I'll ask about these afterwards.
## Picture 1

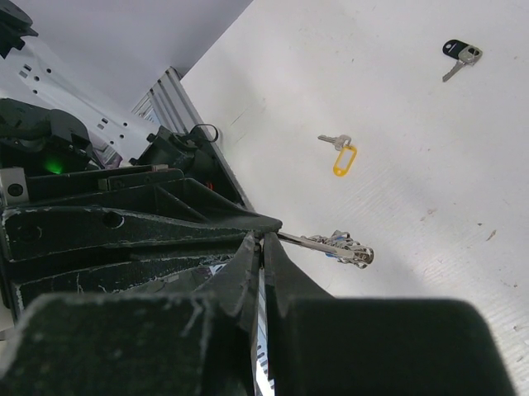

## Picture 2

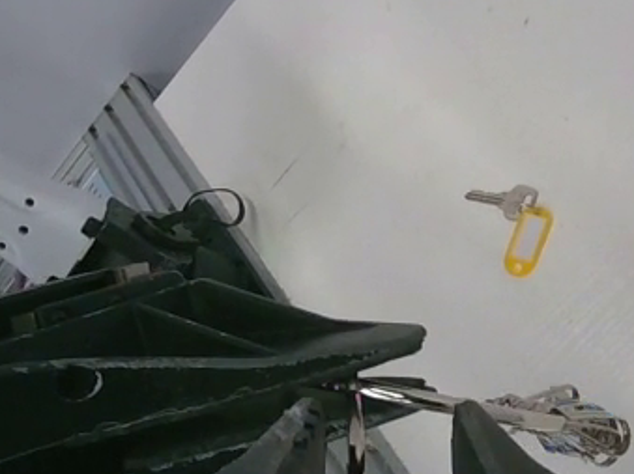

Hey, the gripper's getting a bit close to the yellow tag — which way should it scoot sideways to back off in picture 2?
left
